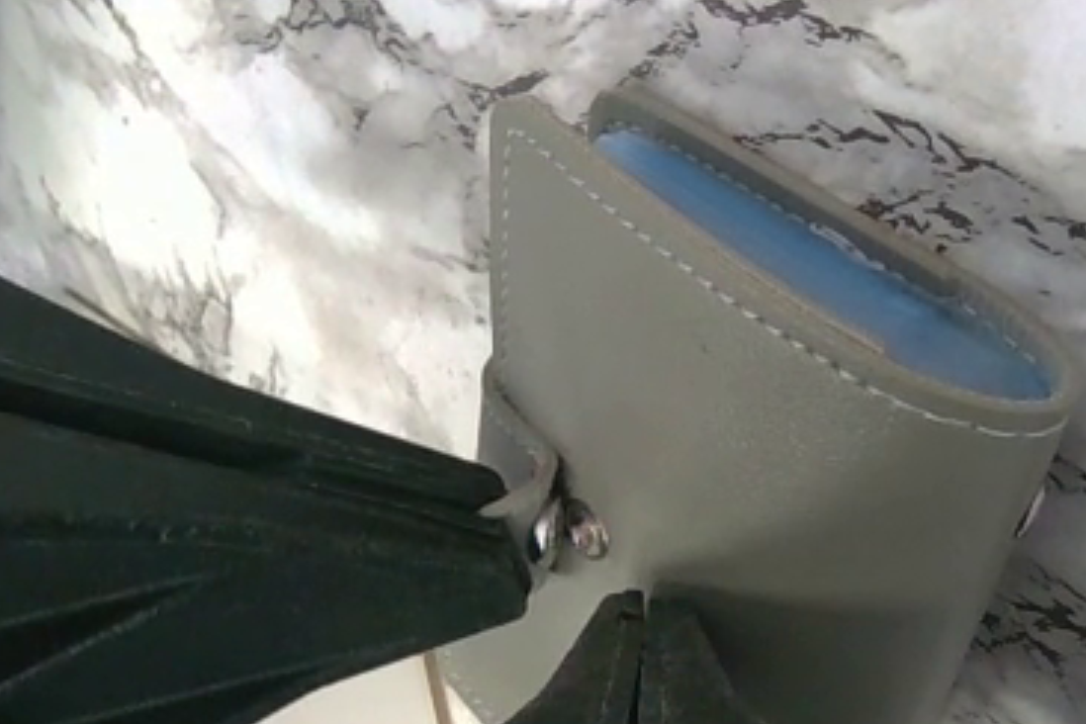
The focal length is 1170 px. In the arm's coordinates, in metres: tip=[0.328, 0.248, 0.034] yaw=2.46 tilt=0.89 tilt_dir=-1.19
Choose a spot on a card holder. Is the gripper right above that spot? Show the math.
Card holder: pixel (764, 413)
Spot straight below the gripper: (788, 550)
Gap right in the image ~ 0.020 m (as if seen from straight overhead; perspective puts the point's pixel left of the landing spot)
Gap up in the image ~ 0.036 m
Image right, in the arm's axes = (cos(yaw), sin(yaw)) = (cos(2.46), sin(2.46)) = (-0.777, 0.630)
Image up, in the arm's axes = (-sin(yaw), cos(yaw)) = (-0.630, -0.777)
Move = gap right * image right + gap up * image up = 0.020 * (-0.777, 0.630) + 0.036 * (-0.630, -0.777) = (-0.038, -0.015) m
Target = tip + move = (0.328, 0.248) + (-0.038, -0.015) = (0.290, 0.233) m
Distance to move = sqrt((-0.038)**2 + (-0.015)**2) = 0.041 m
Lined up (within 0.02 m)? 0.041 >= 0.02, so no
